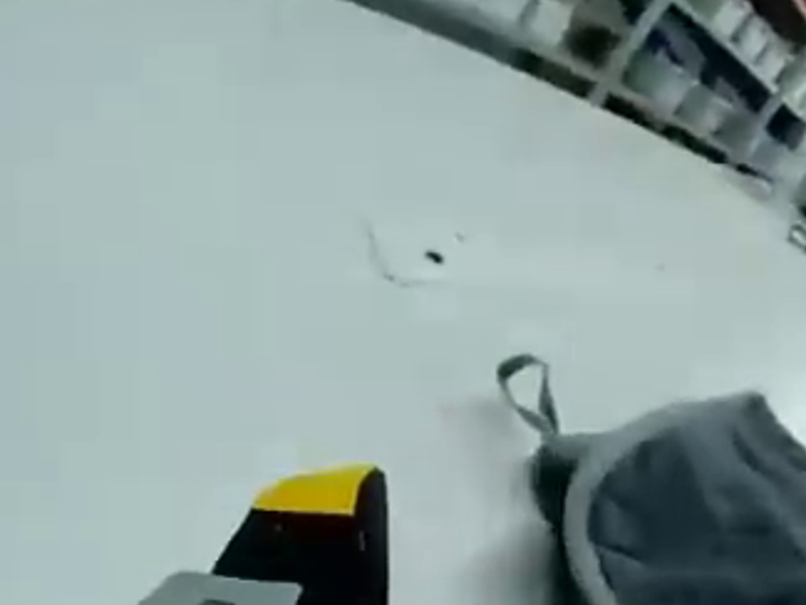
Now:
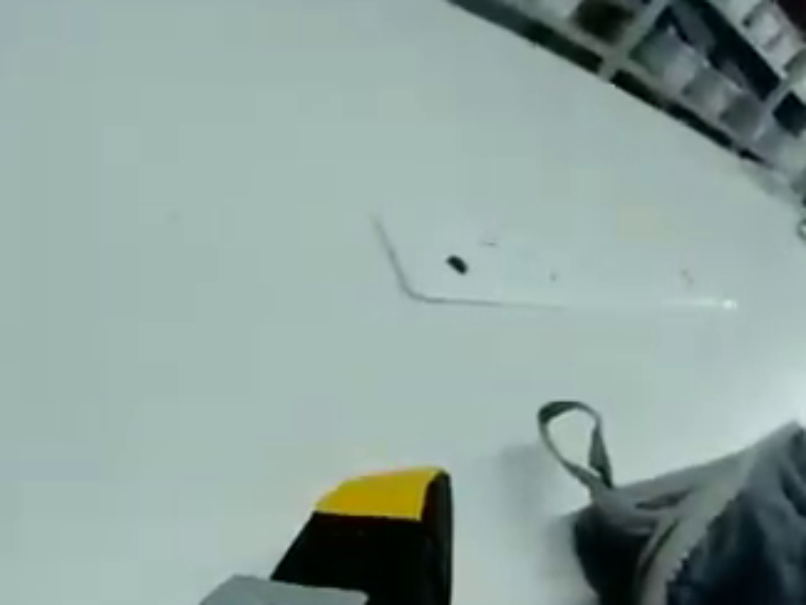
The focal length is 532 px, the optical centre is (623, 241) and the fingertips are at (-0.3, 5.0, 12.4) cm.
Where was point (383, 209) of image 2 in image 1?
[365, 208]
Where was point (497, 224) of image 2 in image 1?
[470, 220]
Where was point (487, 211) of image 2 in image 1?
[460, 210]
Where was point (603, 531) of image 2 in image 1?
[553, 468]
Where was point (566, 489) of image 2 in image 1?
[522, 435]
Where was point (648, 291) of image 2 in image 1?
[617, 274]
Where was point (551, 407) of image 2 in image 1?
[509, 364]
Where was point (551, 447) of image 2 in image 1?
[510, 399]
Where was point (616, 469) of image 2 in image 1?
[564, 416]
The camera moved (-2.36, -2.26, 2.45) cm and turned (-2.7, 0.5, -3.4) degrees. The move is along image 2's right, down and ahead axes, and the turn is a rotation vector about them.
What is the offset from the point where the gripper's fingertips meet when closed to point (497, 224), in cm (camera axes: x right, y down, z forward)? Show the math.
In image 1: (470, 220)
Lens distortion: small
With the camera's turn undone = (470, 220) rotated by (2.7, -0.5, 3.4) degrees = (467, 186)
Disparity in y = 186 - 224 = -38 px
Pixels from centre = 186 - 241 = -55 px
Depth = (focal length * move down - pixels from centre * move ahead) / disparity = (532 * (-2.26) - (-55) * 2.45) / (-38) = (-1202.32 - (-134.75)) / (-38) = -1067.57 / (-38) = 28.1 cm
Right of the camera: about -6.8 cm
Down from the camera: about -0.9 cm
Offset = (right, down, depth) - fingertips = (-6.8, -0.9, 28.1) - (-0.3, 5.0, 12.4) = (-6.5, -5.9, 15.7) cm
Between the fingers? no
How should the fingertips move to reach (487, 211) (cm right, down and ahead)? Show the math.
In image 1: (460, 210)
Lens distortion: small
With the camera's turn undone = (460, 210) rotated by (2.7, -0.5, 3.4) degrees = (457, 175)
Disparity in y = 175 - 211 = -36 px
Pixels from centre = 175 - 241 = -66 px
Depth = (focal length * move down - pixels from centre * move ahead) / disparity = (532 * (-2.26) - (-66) * 2.45) / (-36) = (-1202.32 - (-161.7)) / (-36) = -1040.62 / (-36) = 28.9 cm
Right of the camera: about -7.6 cm
Down from the camera: about -1.7 cm
Offset = (right, down, depth) - fingertips = (-7.6, -1.7, 28.9) - (-0.3, 5.0, 12.4) = (-7.3, -6.7, 16.5) cm
Between the fingers? no
